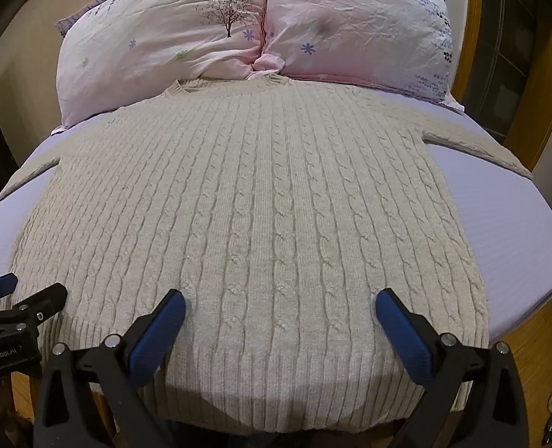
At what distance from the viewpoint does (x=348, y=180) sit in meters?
0.173

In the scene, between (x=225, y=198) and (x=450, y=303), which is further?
(x=225, y=198)

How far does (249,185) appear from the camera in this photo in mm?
170

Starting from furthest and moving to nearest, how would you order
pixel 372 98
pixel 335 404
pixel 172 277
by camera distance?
pixel 372 98, pixel 172 277, pixel 335 404

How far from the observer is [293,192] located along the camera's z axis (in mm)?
164

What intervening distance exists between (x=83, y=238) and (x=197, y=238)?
10.6 centimetres

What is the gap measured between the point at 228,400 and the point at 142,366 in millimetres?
46

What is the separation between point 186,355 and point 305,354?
58 mm

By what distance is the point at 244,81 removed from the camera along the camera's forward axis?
0.370 meters

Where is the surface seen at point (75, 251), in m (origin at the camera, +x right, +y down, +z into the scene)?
(-0.157, 0.018, 0.131)

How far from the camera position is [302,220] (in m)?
0.148

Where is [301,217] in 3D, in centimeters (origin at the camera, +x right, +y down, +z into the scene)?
(1.6, -0.4, 14.9)

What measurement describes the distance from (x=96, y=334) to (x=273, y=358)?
10.5cm

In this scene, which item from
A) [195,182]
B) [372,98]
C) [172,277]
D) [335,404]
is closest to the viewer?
[335,404]

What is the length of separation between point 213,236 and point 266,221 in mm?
35

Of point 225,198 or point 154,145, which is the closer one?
point 225,198

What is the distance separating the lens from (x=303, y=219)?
148 mm

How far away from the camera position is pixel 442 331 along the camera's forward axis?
9.5cm

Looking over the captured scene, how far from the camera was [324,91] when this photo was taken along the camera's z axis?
0.321m

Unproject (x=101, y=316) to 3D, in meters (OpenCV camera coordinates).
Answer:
(-0.105, 0.054, 0.102)

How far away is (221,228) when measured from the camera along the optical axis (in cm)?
14.4

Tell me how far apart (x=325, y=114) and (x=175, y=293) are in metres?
0.251
